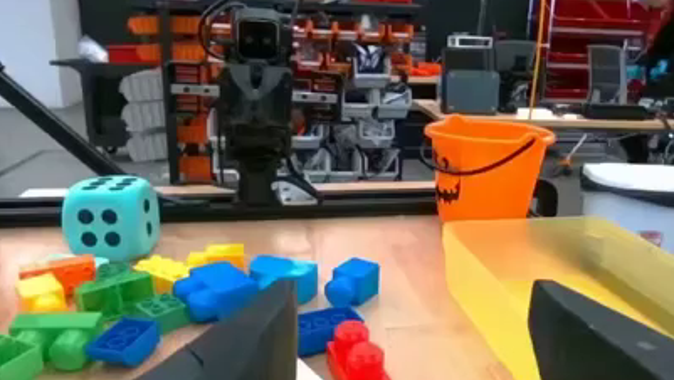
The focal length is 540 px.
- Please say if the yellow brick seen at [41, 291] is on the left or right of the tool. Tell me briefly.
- Easy: left.
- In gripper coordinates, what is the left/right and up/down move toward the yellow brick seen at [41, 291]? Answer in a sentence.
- Move the gripper 0.286 meters to the left and 0.168 meters down.
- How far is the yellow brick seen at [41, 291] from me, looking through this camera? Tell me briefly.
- 0.453 meters.
